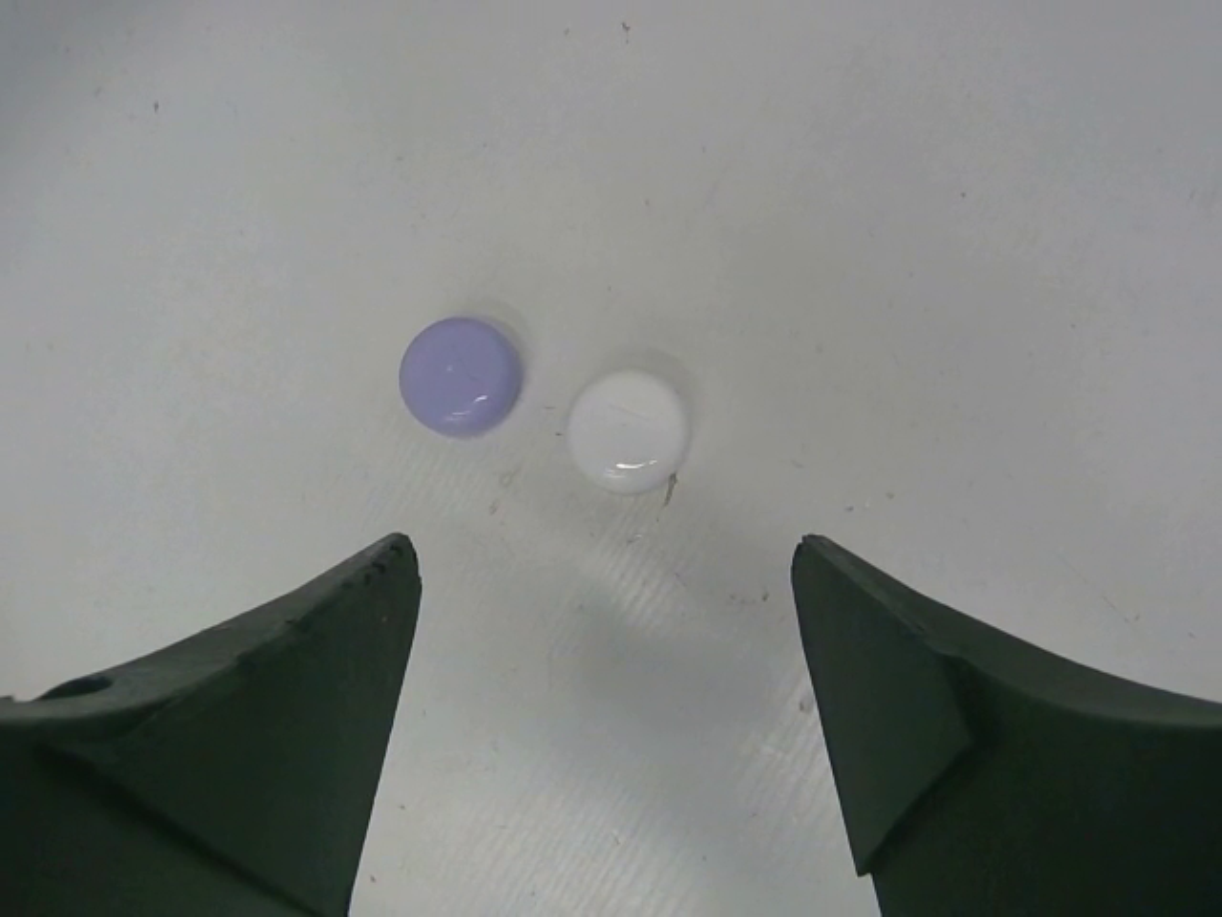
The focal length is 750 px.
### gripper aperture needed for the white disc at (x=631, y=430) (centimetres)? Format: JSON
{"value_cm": 4.7}

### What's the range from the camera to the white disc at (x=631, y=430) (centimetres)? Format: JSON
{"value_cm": 29.1}

